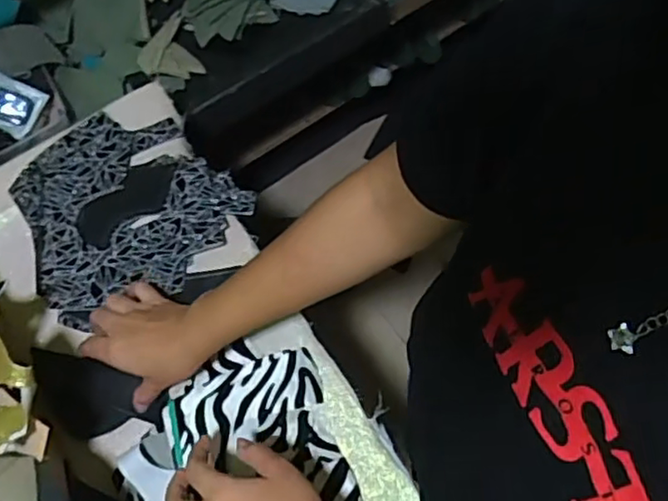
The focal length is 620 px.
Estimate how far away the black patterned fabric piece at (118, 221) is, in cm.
65.2
